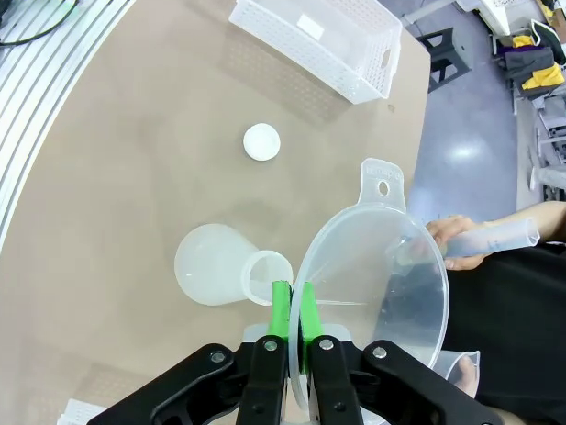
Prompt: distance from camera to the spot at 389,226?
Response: 6.3 inches

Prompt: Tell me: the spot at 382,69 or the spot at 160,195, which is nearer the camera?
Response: The spot at 160,195

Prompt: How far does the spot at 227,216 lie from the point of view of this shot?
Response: 17.3 inches

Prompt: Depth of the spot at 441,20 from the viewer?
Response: 97.4 inches

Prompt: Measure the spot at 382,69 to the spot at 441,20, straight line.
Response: 110.0 inches

